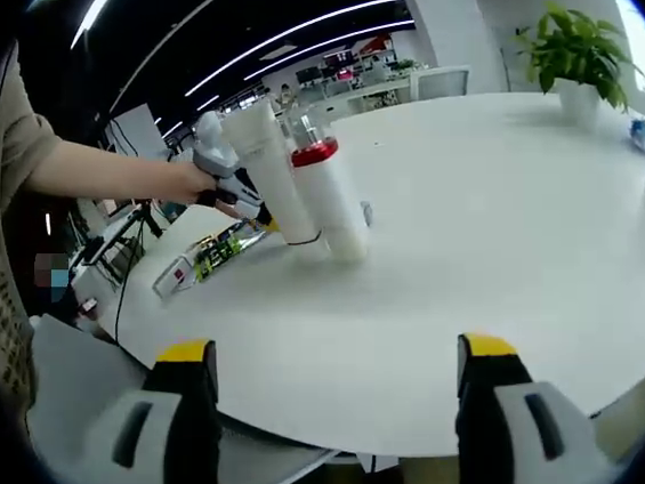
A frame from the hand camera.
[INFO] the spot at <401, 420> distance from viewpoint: 4.7 inches.
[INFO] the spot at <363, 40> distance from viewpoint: 177.7 inches.
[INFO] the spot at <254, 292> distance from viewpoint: 11.3 inches.
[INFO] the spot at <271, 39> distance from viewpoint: 141.2 inches.
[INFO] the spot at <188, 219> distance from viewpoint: 26.9 inches.
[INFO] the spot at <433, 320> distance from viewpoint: 6.7 inches.
